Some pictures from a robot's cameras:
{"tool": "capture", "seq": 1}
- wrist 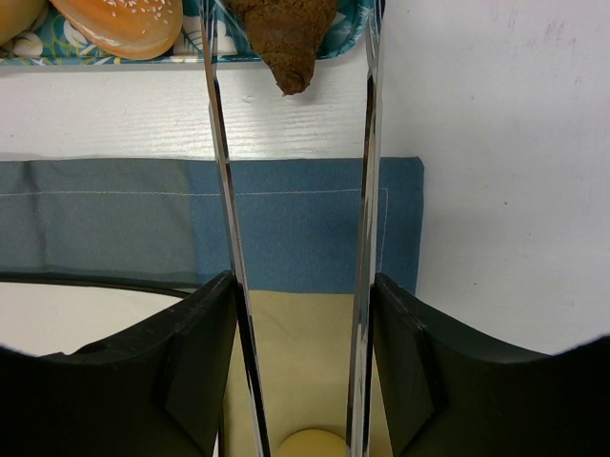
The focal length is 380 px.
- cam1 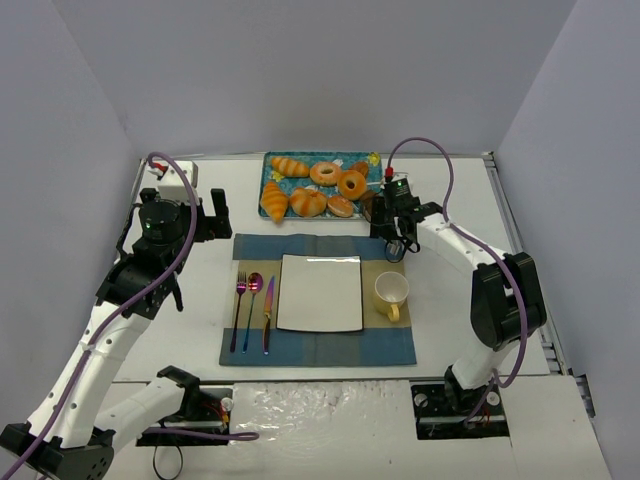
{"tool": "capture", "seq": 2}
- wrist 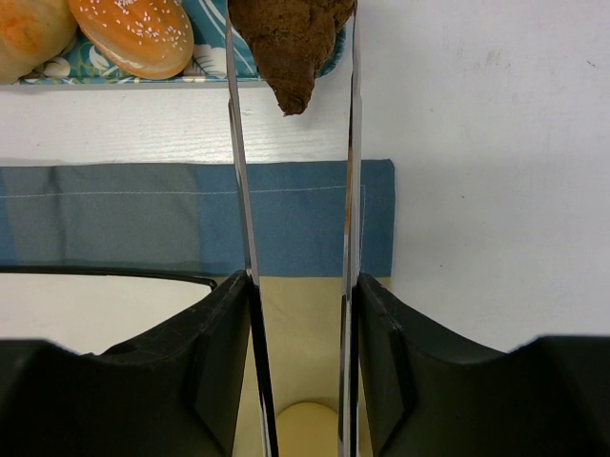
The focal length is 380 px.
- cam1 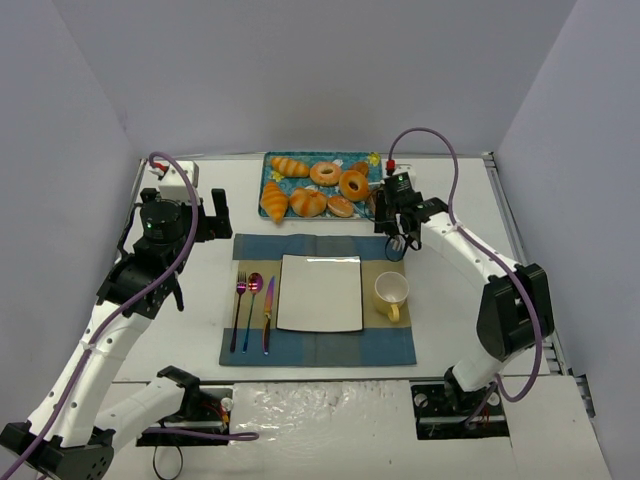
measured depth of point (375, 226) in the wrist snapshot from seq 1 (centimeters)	22
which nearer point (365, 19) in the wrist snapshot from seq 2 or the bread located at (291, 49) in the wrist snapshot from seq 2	bread located at (291, 49) in the wrist snapshot from seq 2
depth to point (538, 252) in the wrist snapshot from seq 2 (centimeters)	26
